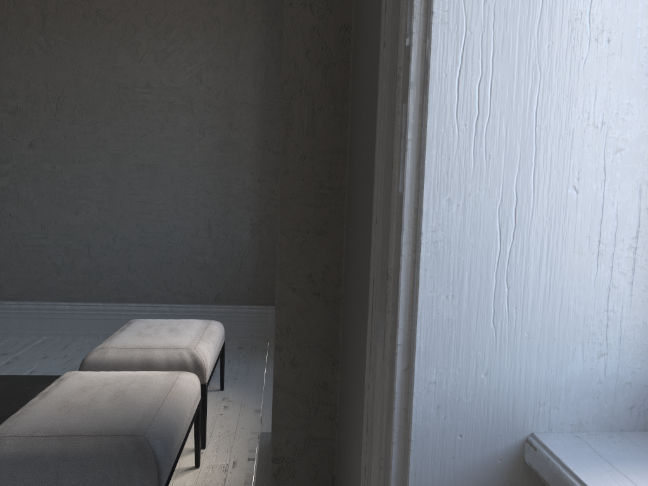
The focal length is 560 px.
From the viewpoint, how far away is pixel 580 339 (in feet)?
2.54

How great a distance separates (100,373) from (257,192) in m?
2.52

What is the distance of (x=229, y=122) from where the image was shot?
14.9 feet

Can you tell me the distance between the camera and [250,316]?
15.3ft

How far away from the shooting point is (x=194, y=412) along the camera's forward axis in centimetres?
228

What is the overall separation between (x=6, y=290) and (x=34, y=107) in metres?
1.46

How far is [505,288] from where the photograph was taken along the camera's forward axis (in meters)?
0.76

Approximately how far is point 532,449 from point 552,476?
58 millimetres

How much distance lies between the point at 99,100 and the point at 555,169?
4.41 m

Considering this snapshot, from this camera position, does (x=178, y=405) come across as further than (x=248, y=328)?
No

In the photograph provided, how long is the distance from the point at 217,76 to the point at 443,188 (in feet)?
13.5

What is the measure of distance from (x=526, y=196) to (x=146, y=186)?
13.8 feet

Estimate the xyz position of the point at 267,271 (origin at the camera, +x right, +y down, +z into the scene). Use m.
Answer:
(-0.67, 0.23, 4.66)

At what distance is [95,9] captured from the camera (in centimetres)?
434

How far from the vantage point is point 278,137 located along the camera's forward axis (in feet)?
15.0

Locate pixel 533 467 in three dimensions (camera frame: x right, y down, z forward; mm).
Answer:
(248, 301, 750)

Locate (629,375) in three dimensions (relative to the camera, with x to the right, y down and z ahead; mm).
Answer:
(395, 186, 787)

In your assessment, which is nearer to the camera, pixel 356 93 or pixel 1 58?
pixel 356 93

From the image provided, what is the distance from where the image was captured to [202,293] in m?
4.62

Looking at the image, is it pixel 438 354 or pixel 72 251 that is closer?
pixel 438 354

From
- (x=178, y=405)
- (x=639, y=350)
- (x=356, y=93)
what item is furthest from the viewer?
(x=178, y=405)

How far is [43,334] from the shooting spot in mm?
4486

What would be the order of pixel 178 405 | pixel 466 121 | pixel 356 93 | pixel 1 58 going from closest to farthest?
1. pixel 466 121
2. pixel 356 93
3. pixel 178 405
4. pixel 1 58
